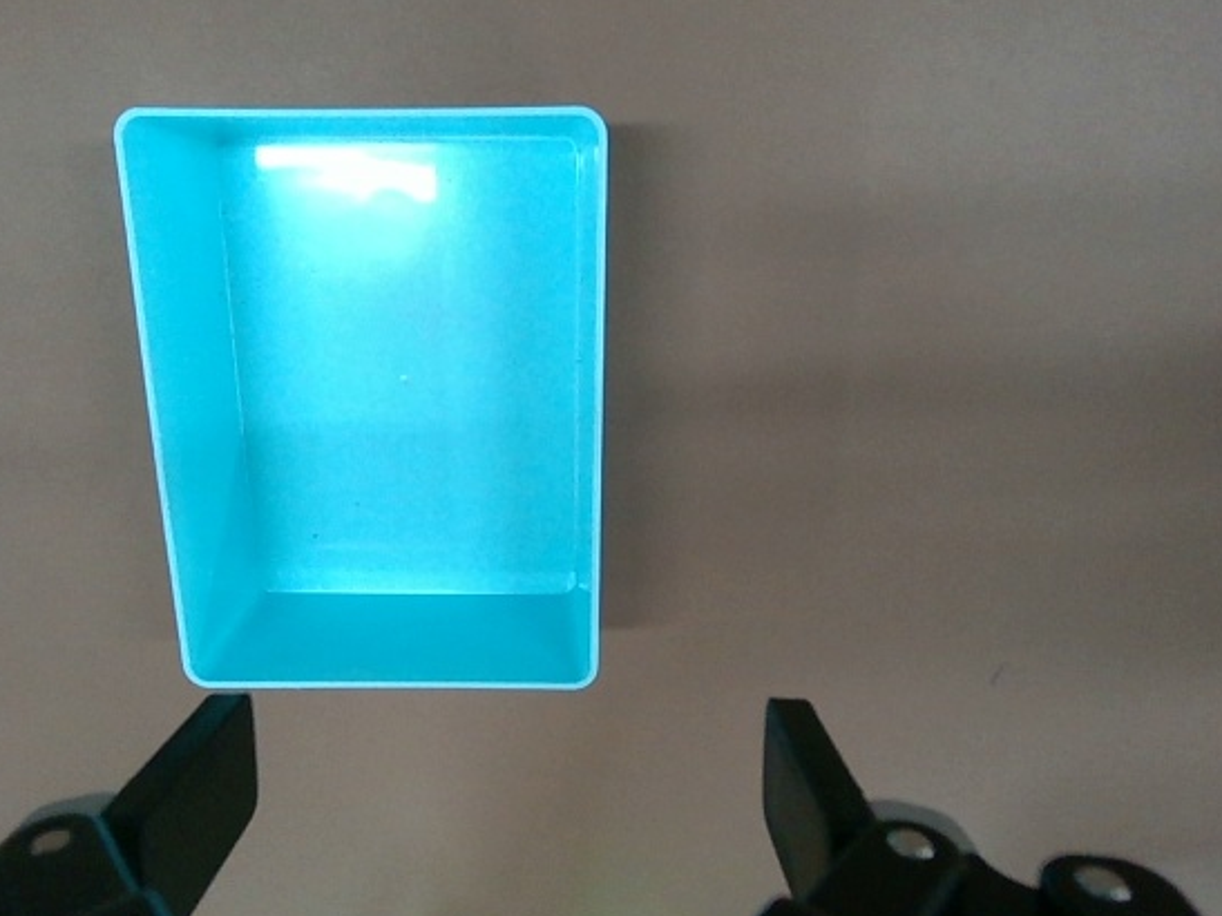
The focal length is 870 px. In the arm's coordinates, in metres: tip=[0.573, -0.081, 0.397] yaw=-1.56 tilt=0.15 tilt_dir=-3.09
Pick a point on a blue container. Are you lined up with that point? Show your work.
Blue container: pixel (369, 287)
Spot straight below the gripper: (543, 368)
Gap right in the picture ~ -0.107 m
Gap up in the picture ~ 0.054 m
Picture right, in the arm's axes = (cos(yaw), sin(yaw)) = (cos(-1.56), sin(-1.56)) = (0.011, -1.000)
Picture up, in the arm's axes = (-sin(yaw), cos(yaw)) = (1.000, 0.011)
Move = gap right * picture right + gap up * picture up = -0.107 * (0.011, -1.000) + 0.054 * (1.000, 0.011) = (0.053, 0.108) m
New position = tip + move = (0.573, -0.081) + (0.053, 0.108) = (0.626, 0.027) m
Length of the move = sqrt(0.053**2 + 0.108**2) = 0.120 m
Lined up (within 0.02 m)? 0.120 >= 0.02, so no
